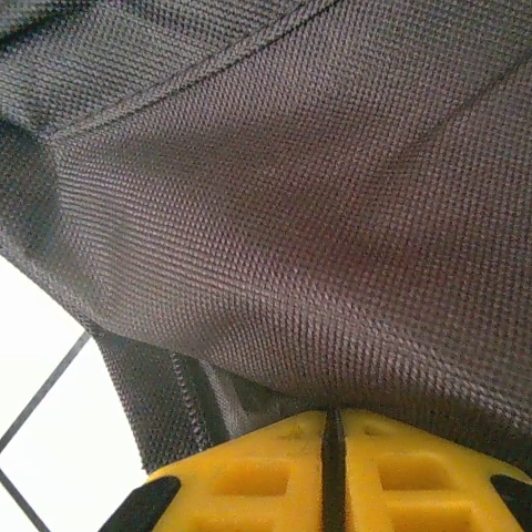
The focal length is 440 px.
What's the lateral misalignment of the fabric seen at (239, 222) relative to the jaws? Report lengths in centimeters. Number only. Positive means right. -1.8
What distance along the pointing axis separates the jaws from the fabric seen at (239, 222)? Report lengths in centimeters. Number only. 1.0
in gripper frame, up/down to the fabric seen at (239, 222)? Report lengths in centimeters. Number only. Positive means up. +4.3
